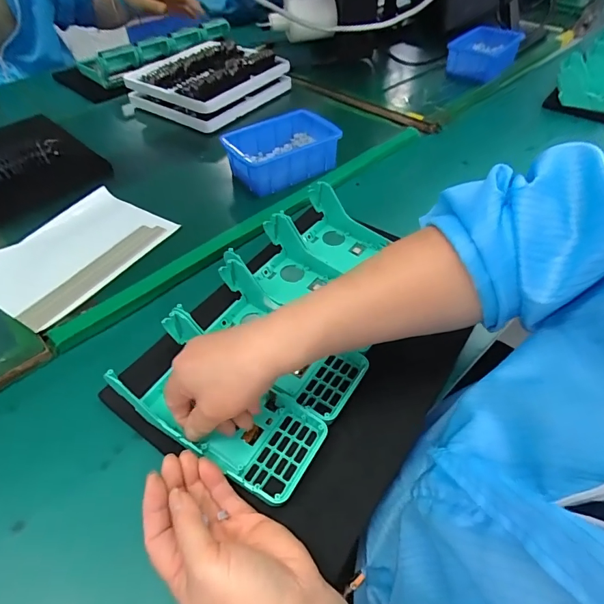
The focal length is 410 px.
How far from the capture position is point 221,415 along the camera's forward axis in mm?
284

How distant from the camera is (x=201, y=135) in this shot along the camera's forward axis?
0.666 metres

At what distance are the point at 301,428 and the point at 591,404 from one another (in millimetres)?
206

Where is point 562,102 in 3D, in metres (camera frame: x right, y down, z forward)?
(0.464, -0.354, 0.723)

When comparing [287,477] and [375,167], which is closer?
[287,477]

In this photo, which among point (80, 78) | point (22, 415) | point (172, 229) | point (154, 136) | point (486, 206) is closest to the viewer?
point (486, 206)

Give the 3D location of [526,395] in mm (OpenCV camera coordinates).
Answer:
(142, 59, 256)

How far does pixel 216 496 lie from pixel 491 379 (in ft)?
0.700

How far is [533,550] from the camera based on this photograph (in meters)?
0.160

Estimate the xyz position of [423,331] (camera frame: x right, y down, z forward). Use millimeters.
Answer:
(89, 22, 299)

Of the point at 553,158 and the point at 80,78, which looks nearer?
the point at 553,158

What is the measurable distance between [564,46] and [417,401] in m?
1.040

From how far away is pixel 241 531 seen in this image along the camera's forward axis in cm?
27.8

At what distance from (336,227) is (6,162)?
480 mm

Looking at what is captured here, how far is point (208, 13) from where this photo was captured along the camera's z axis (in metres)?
1.074

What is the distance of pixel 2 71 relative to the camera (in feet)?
3.164

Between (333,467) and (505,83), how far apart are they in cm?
81.3

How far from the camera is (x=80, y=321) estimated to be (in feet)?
1.358

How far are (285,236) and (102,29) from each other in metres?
1.096

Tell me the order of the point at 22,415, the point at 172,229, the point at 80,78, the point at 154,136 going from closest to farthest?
the point at 22,415 < the point at 172,229 < the point at 154,136 < the point at 80,78

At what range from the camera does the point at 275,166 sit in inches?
20.67

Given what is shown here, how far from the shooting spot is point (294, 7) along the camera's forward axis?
2.572 ft

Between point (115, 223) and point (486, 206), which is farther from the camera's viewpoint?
point (115, 223)
